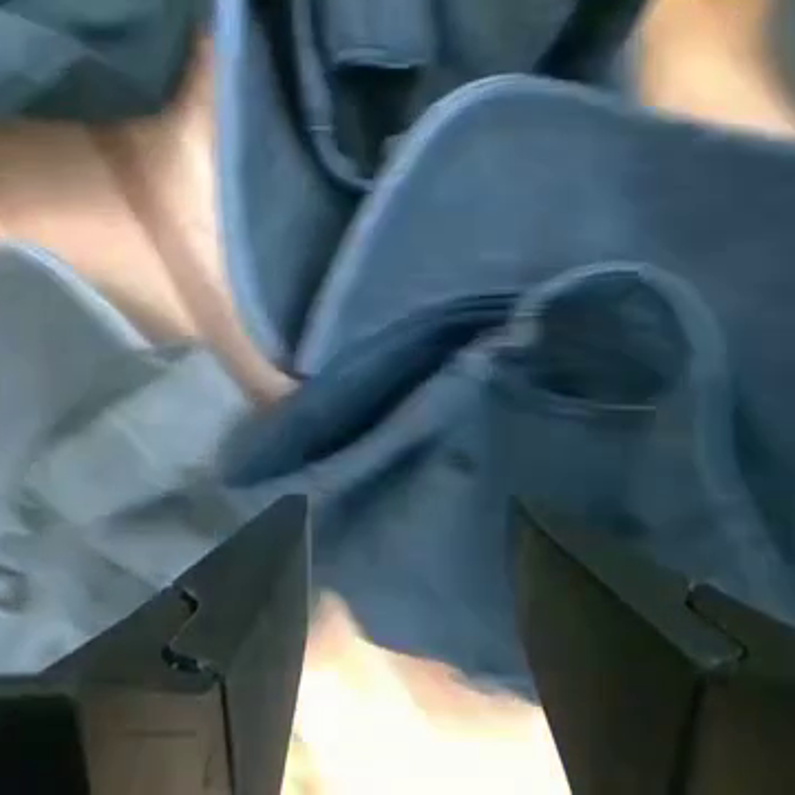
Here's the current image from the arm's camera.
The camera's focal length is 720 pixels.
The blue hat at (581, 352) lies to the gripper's right.
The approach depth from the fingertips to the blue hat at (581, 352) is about 14.9cm.
